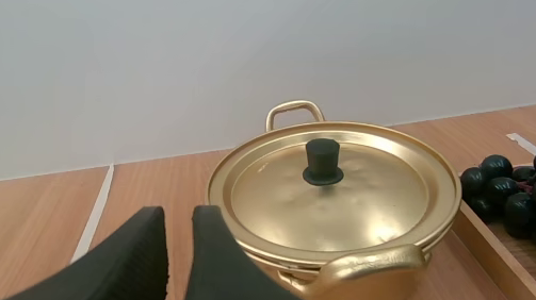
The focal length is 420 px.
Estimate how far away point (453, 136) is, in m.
0.463
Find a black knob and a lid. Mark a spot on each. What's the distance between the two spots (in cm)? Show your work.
Black knob: at (322, 171), depth ≈ 28.1 cm
Lid: at (308, 195), depth ≈ 27.4 cm
Difference in the image plane ≈ 1.8 cm
Depth difference = 28.1 - 27.4 = 0.7 cm
Distance = √(difference in the image plane² + depth difference²) = √(1.8² + 0.7²) = 1.9 cm
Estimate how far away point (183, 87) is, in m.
0.478
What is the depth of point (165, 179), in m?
0.471
